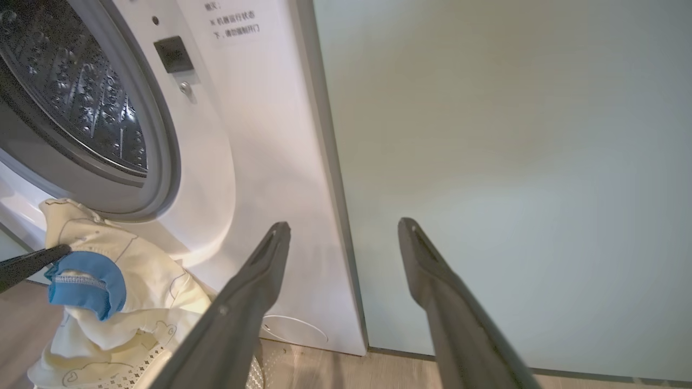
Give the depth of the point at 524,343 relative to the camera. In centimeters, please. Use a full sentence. The camera sees the point at 524,343 at a depth of 30.9 cm.
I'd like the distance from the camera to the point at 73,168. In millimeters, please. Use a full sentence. Looking through the camera, the point at 73,168 is about 360 mm away.
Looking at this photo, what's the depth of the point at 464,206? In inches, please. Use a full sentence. From the lens, the point at 464,206 is about 7.7 in away.
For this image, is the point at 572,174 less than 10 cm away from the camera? No.
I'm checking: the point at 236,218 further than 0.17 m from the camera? Yes.
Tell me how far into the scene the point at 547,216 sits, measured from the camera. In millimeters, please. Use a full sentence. The camera sees the point at 547,216 at a depth of 187 mm.
